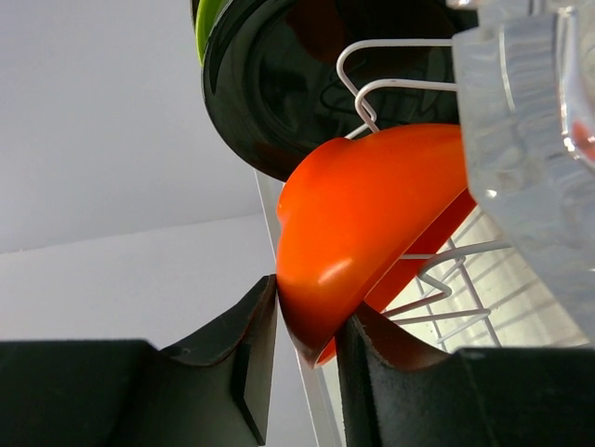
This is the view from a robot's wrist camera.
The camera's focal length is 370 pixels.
Query: From where this photo was taken, how far away is pixel x=233, y=20? (in millimetres)
Result: 149 millimetres
Query: Could you figure out which of pixel x=89, y=189 and pixel x=139, y=224 is farther away?
Result: pixel x=139, y=224
Query: For this image, determine the depth of pixel x=114, y=337. (in millimetres)
Result: 866 millimetres
